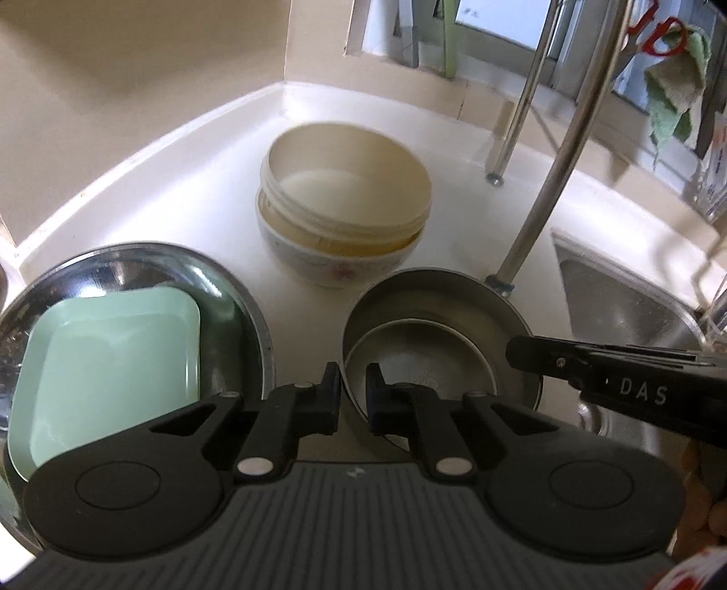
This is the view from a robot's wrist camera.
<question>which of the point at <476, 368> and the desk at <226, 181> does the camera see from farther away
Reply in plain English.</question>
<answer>For the point at <476, 368> versus the desk at <226, 181>, the deeper object is the desk at <226, 181>.</answer>
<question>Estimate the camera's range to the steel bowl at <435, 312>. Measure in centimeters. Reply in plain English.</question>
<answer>From the viewpoint of this photo, the steel bowl at <435, 312> is 21.3 cm away.</answer>
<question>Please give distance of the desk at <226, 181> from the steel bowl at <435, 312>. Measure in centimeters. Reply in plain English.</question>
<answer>The distance of the desk at <226, 181> from the steel bowl at <435, 312> is about 27.4 cm.</answer>
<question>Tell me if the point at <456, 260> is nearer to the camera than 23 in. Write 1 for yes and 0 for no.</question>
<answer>1</answer>
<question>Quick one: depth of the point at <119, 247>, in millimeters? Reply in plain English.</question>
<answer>Seen from the camera, the point at <119, 247> lies at a depth of 195 mm.</answer>
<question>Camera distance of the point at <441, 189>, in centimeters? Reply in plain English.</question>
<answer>From the viewpoint of this photo, the point at <441, 189> is 41.2 cm away.</answer>
